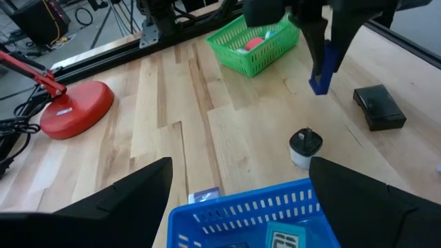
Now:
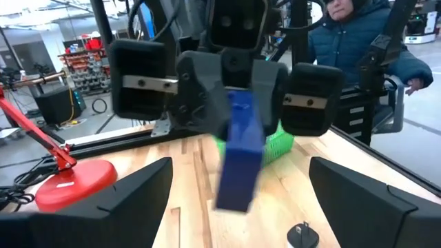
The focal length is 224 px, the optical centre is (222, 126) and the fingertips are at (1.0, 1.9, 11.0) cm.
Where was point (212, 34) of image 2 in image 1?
out of view
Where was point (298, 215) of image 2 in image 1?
[302, 117]
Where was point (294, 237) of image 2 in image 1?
[297, 142]
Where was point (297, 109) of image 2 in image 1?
out of view
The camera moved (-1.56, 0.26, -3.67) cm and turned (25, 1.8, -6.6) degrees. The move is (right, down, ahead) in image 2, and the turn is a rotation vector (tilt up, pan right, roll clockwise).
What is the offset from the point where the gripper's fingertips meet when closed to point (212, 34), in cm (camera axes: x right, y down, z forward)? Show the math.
Same point in image 1: out of view, so can't triangulate
Depth by eye: about 18.8 cm
Right of the camera = (x - centre x) * depth / focal length = (212 - 222) * 18.8 / 224 = -0.8 cm
Down from the camera = (y - centre y) * depth / focal length = (34 - 126) * 18.8 / 224 = -7.7 cm
From the fingertips = (right, down, depth) - fingertips = (-0.8, -7.7, 18.8) - (1.0, 1.9, 11.0) = (-1.8, -9.6, 7.8) cm
If I closed now, would that point be between the fingertips? no
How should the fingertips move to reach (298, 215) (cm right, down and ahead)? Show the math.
Same point in image 1: (302, 117)
Lens distortion: small
Without the rotation = (302, 117) rotated by (-25, -1.8, 6.6) degrees = (296, 229)
Parallax in y = 229 - 215 = 14 px
Pixels from centre = 229 - 126 = 103 px
Depth = (focal length * move down - pixels from centre * move ahead) / parallax = (224 * 0.26 - 103 * (-3.67)) / 14 = (58.24 - (-378.01)) / 14 = 436.25 / 14 = 31.2 cm
Right of the camera: about 10.6 cm
Down from the camera: about 12.5 cm
From the fingertips = (right, down, depth) - fingertips = (10.6, 12.5, 31.2) - (1.0, 1.9, 11.0) = (9.6, 10.6, 20.2) cm
If I closed now, would that point be between the fingertips? no
